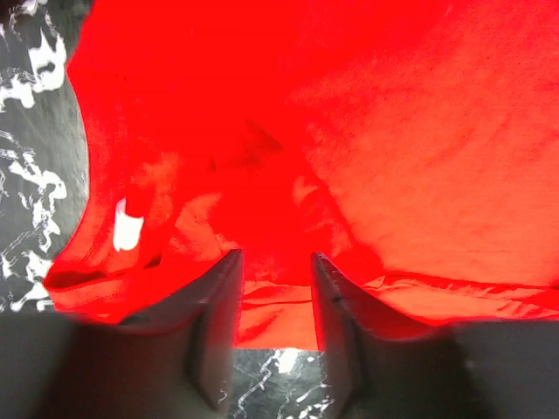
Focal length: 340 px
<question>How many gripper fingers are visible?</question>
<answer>Two fingers.</answer>
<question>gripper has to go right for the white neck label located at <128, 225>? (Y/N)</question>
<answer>N</answer>
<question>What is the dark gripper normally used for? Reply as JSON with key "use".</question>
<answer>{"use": "grasping and holding objects"}</answer>
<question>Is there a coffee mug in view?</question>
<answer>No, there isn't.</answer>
